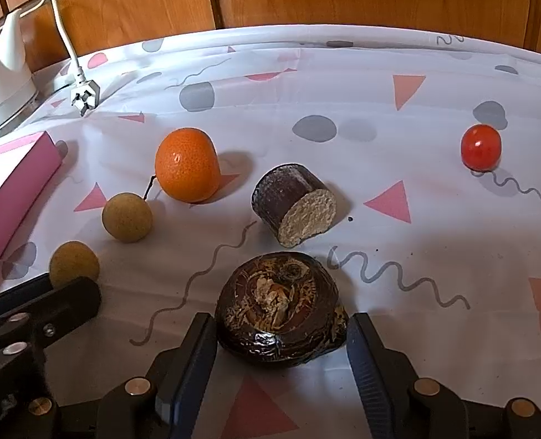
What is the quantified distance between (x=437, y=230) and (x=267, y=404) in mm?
117

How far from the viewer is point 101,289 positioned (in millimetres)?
151

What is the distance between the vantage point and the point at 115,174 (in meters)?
0.217

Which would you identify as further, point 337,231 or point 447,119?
point 447,119

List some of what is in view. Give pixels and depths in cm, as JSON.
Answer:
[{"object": "white patterned cloth", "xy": [454, 109], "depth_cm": 22.5}, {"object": "dark round root", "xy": [280, 306], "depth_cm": 11.3}, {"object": "cut dark cylinder", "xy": [294, 204], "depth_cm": 14.5}, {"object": "small tomato", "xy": [480, 145], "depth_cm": 17.7}]

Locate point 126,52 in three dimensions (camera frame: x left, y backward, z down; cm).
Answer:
(18.4, -37.0, -21.4)

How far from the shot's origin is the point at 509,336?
0.365 feet

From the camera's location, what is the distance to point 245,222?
0.176 meters

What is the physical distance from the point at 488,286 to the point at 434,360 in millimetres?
48

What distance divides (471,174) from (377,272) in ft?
0.341

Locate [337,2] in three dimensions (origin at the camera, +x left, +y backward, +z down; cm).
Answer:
(-7.5, -33.0, -25.1)

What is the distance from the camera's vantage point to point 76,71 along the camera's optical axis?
30.2 centimetres

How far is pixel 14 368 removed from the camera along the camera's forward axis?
61 millimetres

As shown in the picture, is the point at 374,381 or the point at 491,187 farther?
the point at 491,187

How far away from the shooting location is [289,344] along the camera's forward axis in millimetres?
108

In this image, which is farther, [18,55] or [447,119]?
[18,55]

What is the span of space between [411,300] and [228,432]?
90mm

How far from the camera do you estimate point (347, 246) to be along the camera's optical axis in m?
0.159
